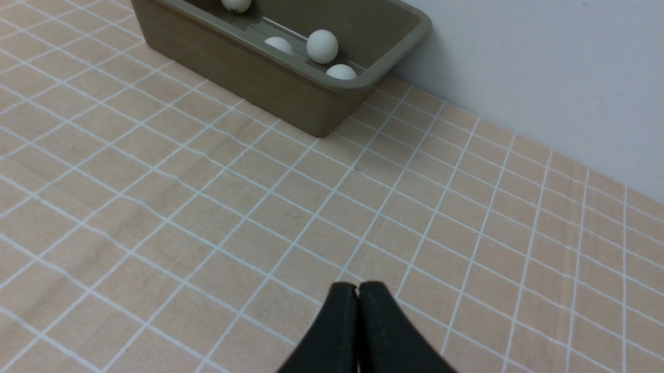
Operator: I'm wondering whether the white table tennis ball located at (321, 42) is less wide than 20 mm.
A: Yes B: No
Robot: B
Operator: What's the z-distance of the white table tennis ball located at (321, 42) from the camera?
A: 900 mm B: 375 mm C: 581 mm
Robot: C
